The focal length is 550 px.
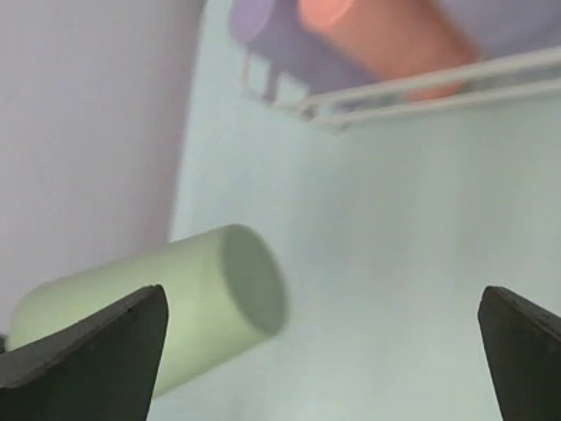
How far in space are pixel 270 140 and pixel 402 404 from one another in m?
0.350

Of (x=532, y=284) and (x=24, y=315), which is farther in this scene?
(x=532, y=284)

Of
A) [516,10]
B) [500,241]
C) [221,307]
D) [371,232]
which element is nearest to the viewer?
[221,307]

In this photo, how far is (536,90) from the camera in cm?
38.0

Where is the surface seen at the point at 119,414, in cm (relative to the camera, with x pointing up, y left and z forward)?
(-4.4, 3.4, 11.7)

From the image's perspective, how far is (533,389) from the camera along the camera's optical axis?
10.8 centimetres

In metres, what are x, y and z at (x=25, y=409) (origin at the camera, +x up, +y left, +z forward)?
(-0.030, 0.038, 0.083)

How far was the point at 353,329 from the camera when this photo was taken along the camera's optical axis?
0.528m

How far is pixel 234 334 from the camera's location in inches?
9.75

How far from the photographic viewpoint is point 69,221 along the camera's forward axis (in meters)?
0.800

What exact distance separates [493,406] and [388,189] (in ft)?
0.711

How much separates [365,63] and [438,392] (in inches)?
10.79

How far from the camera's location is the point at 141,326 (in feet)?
0.436

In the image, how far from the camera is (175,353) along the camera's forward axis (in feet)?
0.825

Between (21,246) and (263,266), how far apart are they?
1.959 ft

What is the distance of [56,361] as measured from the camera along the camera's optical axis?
95 mm

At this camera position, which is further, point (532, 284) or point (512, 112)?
point (512, 112)

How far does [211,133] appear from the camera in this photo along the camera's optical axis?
30.76 inches

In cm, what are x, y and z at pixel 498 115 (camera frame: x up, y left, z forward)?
(7.9, -18.1, 44.3)

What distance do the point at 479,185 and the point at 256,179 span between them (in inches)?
12.08

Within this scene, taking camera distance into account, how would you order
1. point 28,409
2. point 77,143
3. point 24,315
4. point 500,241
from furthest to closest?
point 77,143 → point 500,241 → point 24,315 → point 28,409

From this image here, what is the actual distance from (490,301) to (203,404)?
0.623 metres
